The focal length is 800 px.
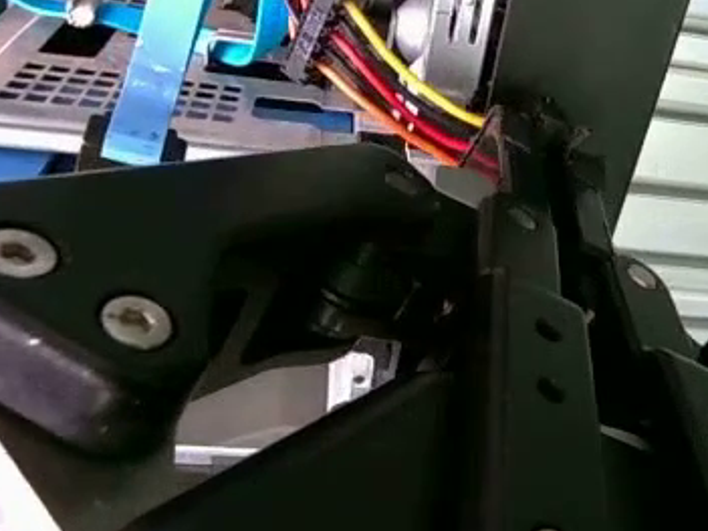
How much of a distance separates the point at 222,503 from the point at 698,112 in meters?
0.337

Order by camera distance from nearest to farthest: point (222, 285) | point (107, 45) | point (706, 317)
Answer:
point (222, 285), point (107, 45), point (706, 317)

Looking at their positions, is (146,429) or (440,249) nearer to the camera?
(146,429)

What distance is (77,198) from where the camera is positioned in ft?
0.280

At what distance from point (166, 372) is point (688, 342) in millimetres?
77

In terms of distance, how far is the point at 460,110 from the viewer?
154mm

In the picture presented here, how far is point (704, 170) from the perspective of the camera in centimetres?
36.3

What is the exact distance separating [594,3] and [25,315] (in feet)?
0.394

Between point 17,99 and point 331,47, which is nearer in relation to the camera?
point 331,47

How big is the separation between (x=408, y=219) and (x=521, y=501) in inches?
2.03

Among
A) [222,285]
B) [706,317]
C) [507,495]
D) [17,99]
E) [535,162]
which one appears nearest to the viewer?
[507,495]

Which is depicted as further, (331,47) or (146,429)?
(331,47)

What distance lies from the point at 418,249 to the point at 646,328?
0.035 m

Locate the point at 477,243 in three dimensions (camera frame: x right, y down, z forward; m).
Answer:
(0.018, -0.003, 0.115)

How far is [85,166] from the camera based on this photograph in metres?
0.123

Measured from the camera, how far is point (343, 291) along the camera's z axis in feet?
0.361

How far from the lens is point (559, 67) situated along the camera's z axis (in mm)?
156

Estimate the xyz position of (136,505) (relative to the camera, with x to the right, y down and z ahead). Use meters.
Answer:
(-0.018, 0.021, 0.072)

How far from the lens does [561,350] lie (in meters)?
0.090

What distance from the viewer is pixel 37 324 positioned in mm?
70

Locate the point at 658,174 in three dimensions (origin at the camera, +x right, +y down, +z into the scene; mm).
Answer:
(145, -43, 364)

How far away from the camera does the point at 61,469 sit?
2.82 inches
